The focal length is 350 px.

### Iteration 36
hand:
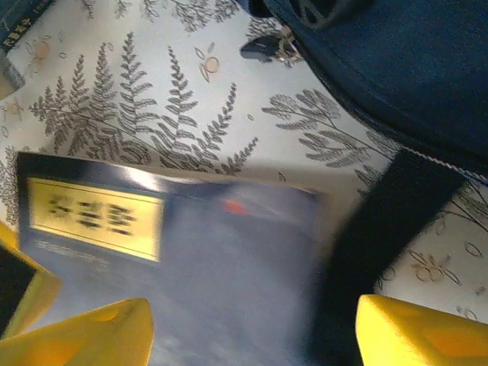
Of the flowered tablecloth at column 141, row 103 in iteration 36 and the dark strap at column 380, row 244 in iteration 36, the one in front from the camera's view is the dark strap.

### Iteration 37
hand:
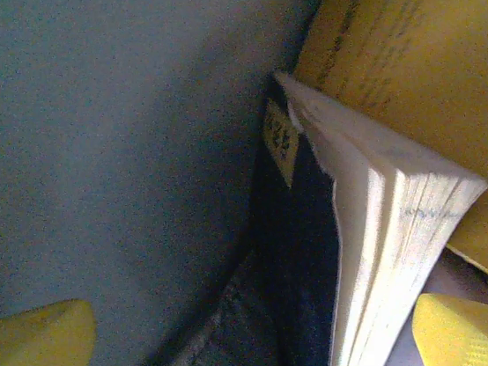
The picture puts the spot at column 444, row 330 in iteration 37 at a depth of 0.079 m.
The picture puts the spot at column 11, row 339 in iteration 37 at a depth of 0.070 m.
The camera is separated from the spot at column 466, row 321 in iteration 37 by 0.073 m.
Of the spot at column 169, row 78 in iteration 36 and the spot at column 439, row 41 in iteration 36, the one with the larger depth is the spot at column 169, row 78 in iteration 36.
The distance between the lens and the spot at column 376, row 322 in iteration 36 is 0.080 m.
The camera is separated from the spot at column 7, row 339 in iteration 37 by 0.070 m.
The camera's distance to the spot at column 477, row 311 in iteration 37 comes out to 0.077 m.
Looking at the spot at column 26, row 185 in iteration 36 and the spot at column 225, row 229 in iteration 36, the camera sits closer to the spot at column 225, row 229 in iteration 36.
